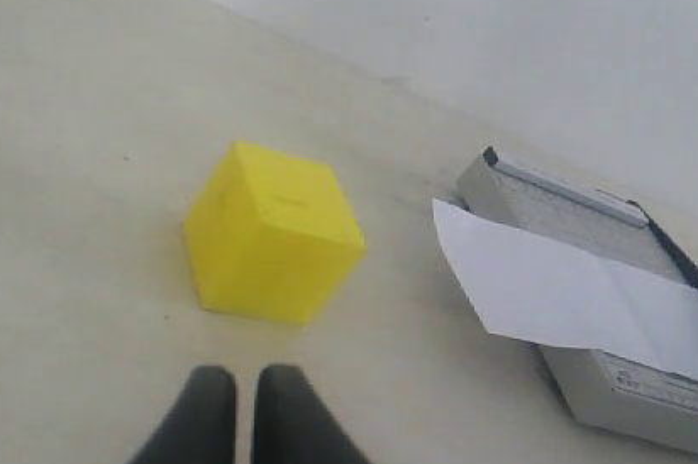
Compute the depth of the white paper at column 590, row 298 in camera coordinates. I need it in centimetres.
Somewhere near 53.2 cm.
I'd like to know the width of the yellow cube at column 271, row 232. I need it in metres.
Probably around 0.091 m.
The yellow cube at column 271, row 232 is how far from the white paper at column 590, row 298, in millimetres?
About 273 mm.
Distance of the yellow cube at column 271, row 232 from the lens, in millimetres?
365 mm from the camera.
